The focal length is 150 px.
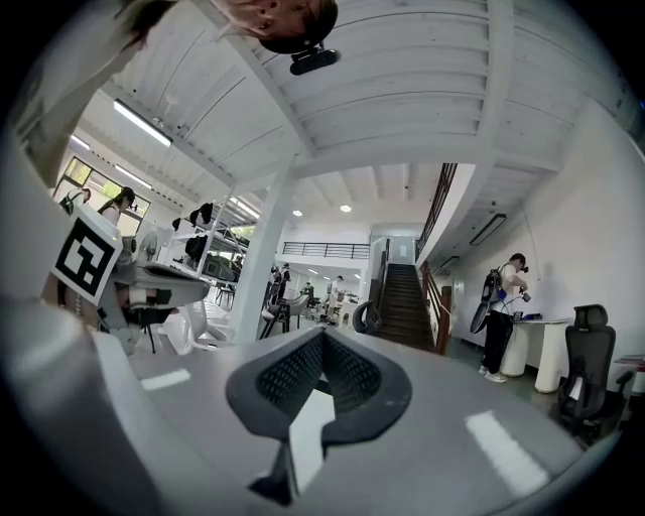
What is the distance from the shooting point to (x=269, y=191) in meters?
1.81

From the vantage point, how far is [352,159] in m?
1.57

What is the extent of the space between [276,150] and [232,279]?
1812 mm

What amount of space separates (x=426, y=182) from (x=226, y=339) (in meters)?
4.95

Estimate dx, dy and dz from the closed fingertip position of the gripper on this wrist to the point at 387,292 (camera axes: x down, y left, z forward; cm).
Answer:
(100.1, -169.5, 382.8)

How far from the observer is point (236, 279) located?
5.015 ft

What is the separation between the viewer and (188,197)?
2.94 meters

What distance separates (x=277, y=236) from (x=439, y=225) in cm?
302.8

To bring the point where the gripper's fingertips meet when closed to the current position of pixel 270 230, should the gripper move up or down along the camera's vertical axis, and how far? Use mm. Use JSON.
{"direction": "up", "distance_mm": 328}

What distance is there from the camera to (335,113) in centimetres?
125.3

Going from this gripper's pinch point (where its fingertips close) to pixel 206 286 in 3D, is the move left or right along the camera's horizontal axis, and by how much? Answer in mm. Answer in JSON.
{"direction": "left", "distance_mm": 150}

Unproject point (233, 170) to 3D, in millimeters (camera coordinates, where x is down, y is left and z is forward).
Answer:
(-1538, 1703, 2319)

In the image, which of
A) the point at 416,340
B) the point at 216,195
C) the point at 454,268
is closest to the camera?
the point at 416,340

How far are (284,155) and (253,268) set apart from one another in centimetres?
164.6

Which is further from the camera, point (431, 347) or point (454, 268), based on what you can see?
point (454, 268)

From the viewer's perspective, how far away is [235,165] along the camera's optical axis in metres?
2.19

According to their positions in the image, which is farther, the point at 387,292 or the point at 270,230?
the point at 387,292

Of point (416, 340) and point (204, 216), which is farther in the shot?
point (416, 340)

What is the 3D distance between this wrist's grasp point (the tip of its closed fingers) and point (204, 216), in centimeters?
193.4

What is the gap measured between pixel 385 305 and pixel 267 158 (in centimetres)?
389.0

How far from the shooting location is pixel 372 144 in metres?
1.44

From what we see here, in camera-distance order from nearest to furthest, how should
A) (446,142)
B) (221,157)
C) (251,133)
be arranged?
(446,142) → (251,133) → (221,157)

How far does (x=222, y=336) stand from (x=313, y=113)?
8.708 feet

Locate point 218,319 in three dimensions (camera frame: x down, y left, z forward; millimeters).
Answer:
(693, 1141, 1330)

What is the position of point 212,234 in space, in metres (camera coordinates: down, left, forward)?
(-0.195, 1.101, 1.256)

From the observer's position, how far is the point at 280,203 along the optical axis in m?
1.75

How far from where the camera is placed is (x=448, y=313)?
2053 mm
